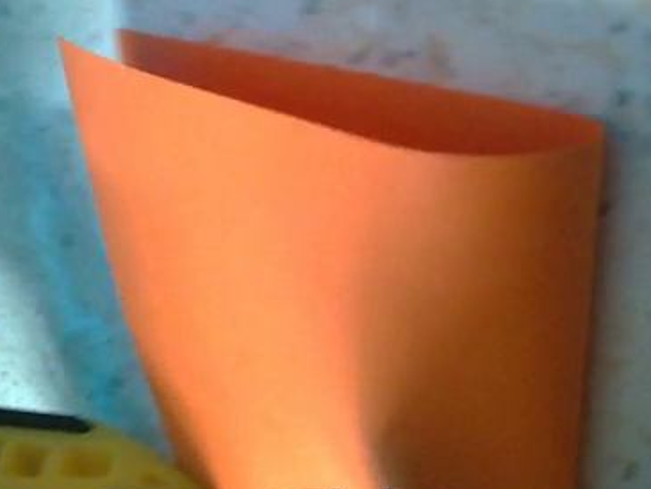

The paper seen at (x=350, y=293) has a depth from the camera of 3.5 in.
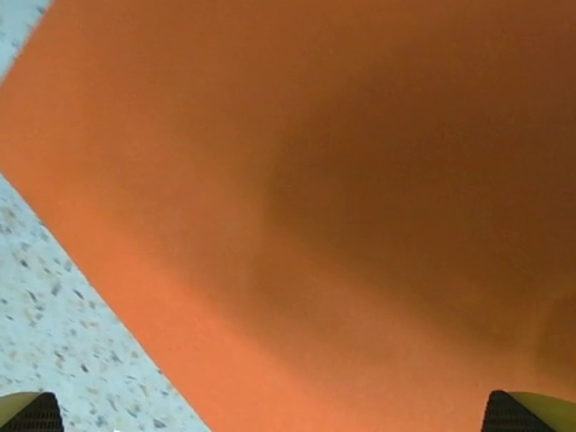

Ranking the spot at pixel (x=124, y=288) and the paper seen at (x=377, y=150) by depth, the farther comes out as the spot at pixel (x=124, y=288).
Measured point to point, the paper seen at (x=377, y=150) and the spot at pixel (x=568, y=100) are 1.4 in apart.
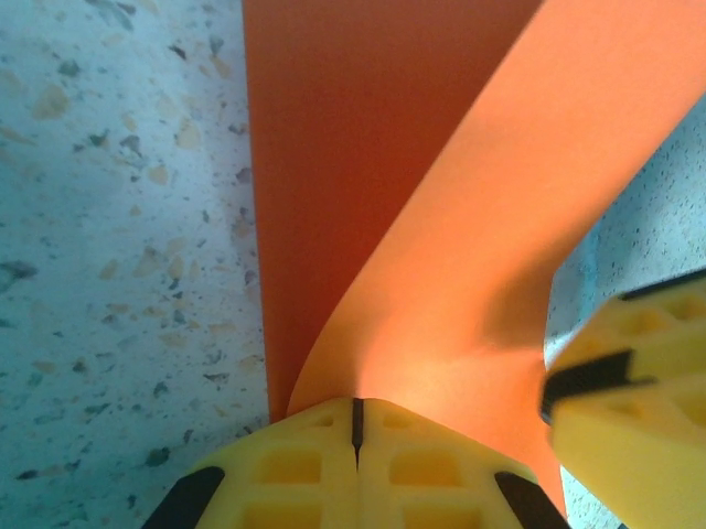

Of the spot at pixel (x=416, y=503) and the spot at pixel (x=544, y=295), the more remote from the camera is the spot at pixel (x=544, y=295).
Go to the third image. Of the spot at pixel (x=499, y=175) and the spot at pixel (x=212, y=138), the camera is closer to the spot at pixel (x=212, y=138).
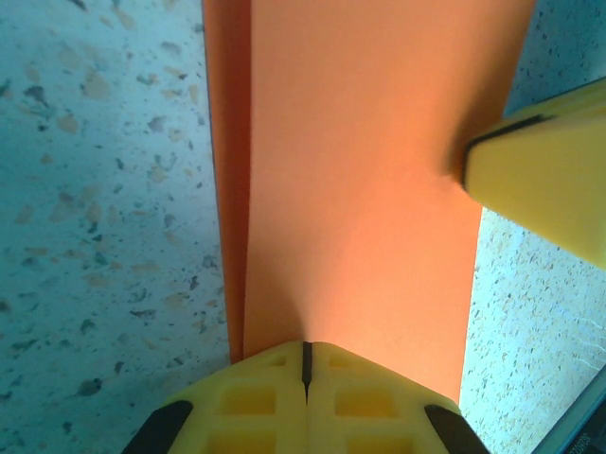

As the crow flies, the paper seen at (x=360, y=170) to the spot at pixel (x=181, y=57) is 1.8 in.
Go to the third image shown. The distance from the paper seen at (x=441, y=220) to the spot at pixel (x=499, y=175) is 0.9 in.
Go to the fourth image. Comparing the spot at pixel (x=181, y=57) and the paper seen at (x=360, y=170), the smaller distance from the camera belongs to the spot at pixel (x=181, y=57).
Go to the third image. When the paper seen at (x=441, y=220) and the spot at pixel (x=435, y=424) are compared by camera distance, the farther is the paper seen at (x=441, y=220).
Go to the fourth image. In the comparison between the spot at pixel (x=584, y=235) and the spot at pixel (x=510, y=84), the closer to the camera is the spot at pixel (x=584, y=235).
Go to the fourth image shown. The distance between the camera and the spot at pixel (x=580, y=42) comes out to 5.7 in.
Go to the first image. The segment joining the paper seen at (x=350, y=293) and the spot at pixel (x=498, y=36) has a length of 1.4 in.
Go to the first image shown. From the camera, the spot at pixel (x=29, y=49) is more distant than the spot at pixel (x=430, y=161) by 3.3 in.
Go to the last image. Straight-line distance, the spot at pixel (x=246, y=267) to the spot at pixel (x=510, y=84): 4.2 in.
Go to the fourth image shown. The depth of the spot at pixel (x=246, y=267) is 3.1 in.
